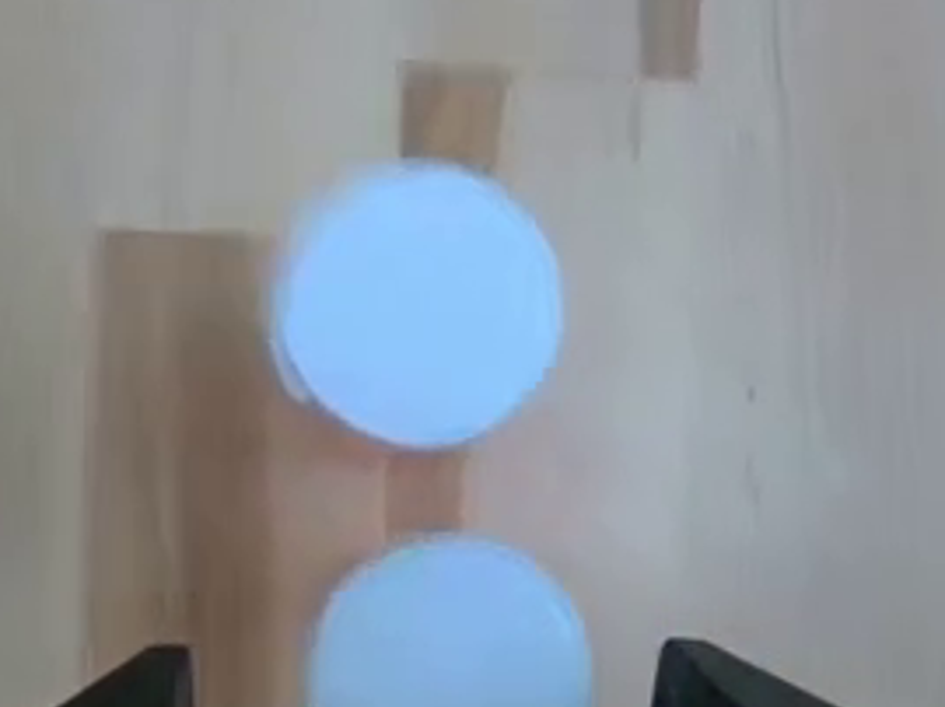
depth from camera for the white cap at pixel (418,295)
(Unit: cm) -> 10.4 cm
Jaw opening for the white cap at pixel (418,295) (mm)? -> 26 mm
